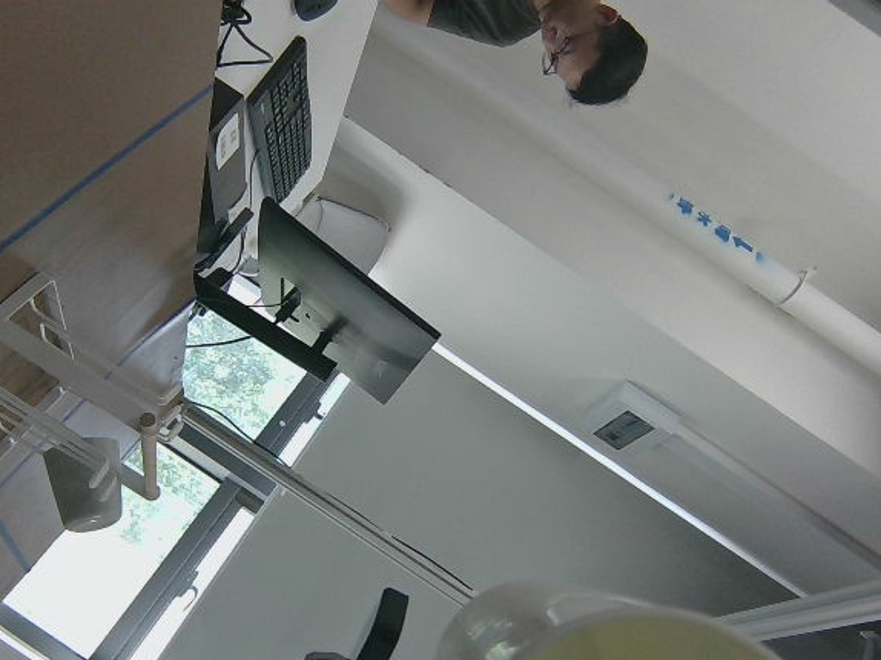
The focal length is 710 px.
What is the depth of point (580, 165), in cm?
239.3
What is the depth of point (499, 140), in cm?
241.7
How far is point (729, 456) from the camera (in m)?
2.600
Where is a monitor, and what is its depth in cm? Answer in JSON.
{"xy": [330, 306], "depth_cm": 113.5}
